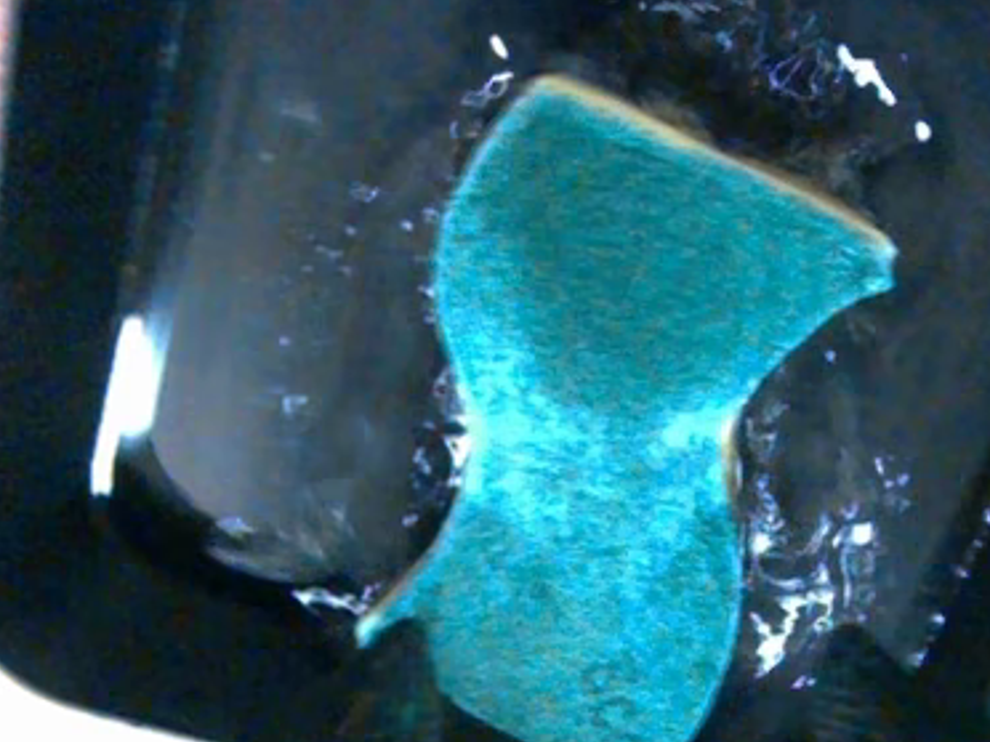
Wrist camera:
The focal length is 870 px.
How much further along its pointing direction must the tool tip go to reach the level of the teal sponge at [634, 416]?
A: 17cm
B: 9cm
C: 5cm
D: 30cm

C

